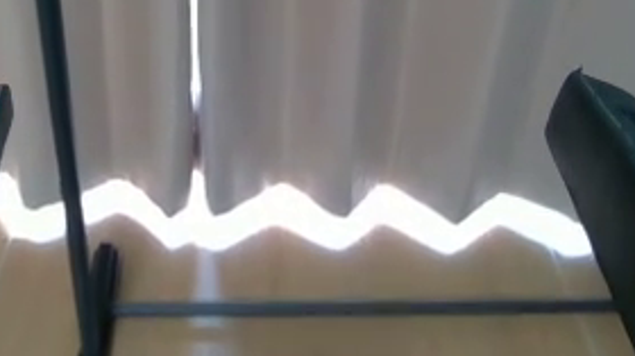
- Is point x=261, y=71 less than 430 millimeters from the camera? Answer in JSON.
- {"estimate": false}
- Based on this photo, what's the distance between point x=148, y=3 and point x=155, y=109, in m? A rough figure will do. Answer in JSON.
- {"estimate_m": 0.17}
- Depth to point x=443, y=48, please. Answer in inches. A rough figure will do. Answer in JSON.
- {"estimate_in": 39}
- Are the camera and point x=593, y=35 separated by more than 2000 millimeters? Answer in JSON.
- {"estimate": false}
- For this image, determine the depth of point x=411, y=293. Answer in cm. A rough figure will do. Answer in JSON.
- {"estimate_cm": 111}
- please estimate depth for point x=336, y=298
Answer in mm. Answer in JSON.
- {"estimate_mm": 1083}
